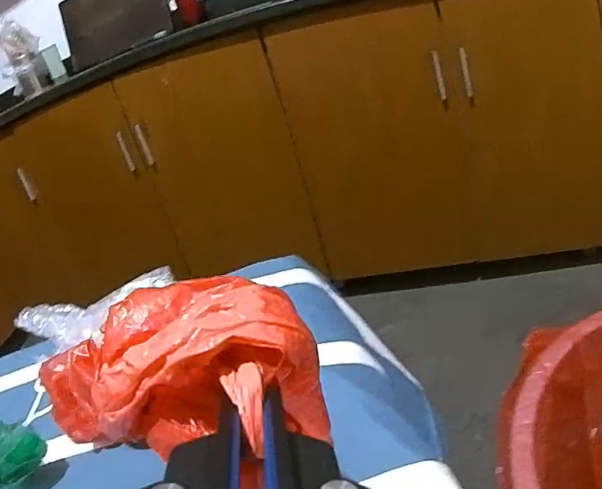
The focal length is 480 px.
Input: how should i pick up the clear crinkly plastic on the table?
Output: pinch a loose fold and lift gently
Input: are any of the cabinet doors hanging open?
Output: no, the cabinet doors in view all look closed.
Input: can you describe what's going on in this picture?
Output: a gripper is pinching part of a crumpled red-orange plastic bag on a blue and white striped surface, with some clear plastic and something green nearby. a red tub-like container sits off to the right. behind it all there's a row of brown cabinets under a dark countertop with a few things on it.
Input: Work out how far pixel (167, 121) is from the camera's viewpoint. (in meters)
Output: About 1.082 m.
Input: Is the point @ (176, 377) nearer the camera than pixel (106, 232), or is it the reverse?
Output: The point @ (176, 377).
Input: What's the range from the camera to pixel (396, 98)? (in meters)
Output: About 0.981 m.
